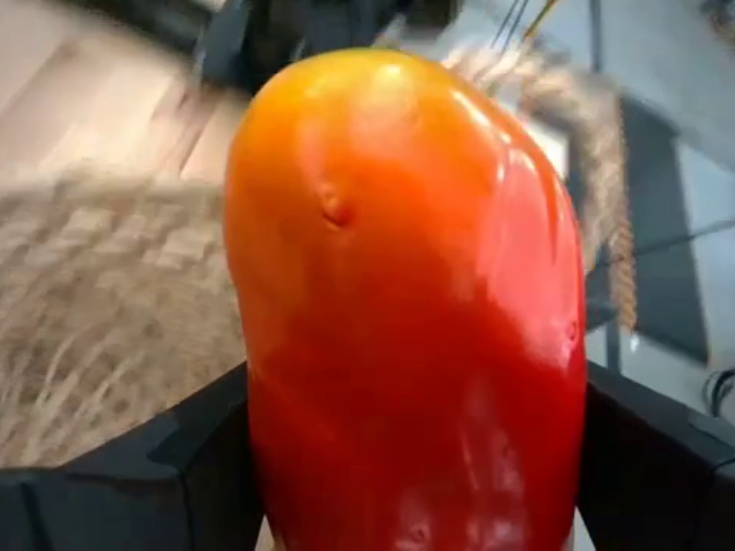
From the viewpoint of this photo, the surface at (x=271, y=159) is 6.9 centimetres away.
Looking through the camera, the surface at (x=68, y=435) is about 30.8 centimetres away.
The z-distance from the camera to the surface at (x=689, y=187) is 259.6 centimetres.
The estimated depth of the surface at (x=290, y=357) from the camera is 7.0 centimetres.
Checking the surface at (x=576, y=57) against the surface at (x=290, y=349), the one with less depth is the surface at (x=290, y=349).
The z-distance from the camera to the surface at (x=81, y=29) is 46.2 centimetres.
